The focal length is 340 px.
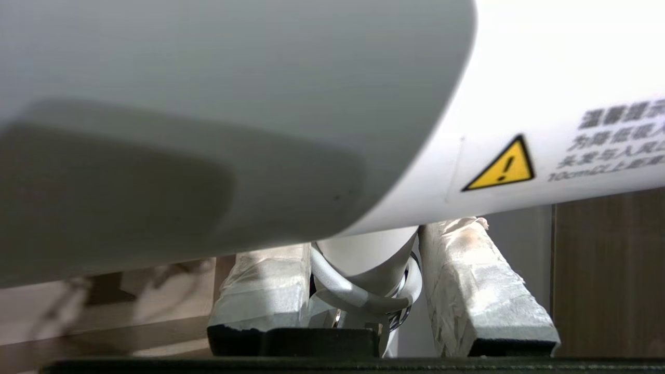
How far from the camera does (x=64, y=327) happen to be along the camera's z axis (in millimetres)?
571

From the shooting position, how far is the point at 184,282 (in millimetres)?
695

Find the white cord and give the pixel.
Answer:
(343, 293)

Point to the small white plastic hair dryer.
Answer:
(291, 104)

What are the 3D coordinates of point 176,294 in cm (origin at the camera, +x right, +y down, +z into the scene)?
(-32.2, 21.9, 68.5)

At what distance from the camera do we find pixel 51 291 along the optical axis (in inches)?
21.98

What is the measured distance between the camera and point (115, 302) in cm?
61.8

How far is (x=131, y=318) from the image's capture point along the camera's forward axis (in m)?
0.635

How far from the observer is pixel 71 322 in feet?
1.894

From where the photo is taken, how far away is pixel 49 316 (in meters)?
0.558

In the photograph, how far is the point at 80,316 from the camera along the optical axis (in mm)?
585

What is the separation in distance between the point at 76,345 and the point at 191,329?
0.602 feet

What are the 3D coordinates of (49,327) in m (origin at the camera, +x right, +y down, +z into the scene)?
(-0.477, 0.234, 0.558)
